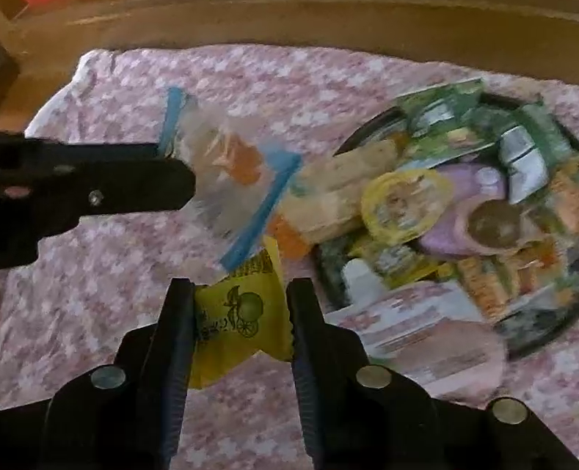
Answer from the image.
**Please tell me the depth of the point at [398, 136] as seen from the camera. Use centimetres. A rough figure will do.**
27 cm

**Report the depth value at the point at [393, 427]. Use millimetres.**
72 mm

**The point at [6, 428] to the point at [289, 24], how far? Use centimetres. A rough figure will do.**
33 cm

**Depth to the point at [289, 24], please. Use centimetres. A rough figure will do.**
32 cm

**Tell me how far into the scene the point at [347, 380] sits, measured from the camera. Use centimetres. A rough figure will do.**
9 cm

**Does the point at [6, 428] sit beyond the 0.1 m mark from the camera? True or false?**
False

